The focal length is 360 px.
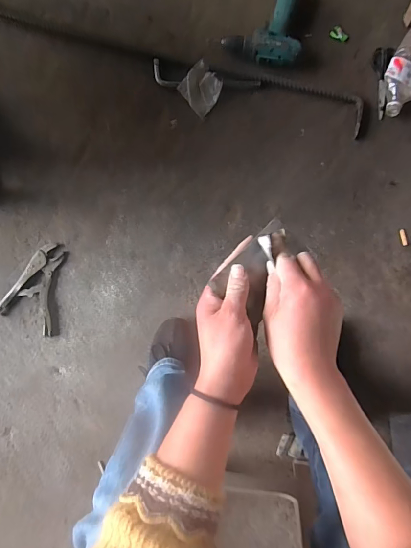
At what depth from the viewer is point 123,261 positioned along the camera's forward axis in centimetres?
83.3

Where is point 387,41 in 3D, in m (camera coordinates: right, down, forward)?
(0.408, -0.520, 0.795)

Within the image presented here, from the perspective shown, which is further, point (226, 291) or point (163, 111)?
point (163, 111)

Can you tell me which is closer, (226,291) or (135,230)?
(226,291)

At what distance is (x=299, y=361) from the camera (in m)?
0.33

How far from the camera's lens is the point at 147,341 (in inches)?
32.17

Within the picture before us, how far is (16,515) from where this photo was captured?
820mm

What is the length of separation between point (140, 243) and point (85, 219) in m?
0.14

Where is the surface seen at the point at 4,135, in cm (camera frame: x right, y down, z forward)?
(-47.0, -32.3, 83.0)

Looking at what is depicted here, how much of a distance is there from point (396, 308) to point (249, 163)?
18.73 inches

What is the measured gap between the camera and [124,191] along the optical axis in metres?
0.82

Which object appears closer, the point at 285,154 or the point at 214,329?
the point at 214,329

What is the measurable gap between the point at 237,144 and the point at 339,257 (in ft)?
1.15

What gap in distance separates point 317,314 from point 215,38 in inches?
30.22

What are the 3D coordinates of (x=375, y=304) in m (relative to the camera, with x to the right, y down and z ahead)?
(0.393, 0.070, 0.824)

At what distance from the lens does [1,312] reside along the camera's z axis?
0.82m

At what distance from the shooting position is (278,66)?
0.81 metres

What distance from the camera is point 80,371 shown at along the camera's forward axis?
83.2cm

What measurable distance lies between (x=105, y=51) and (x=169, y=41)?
6.16 inches

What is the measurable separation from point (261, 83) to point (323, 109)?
0.16 meters

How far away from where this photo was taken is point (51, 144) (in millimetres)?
834
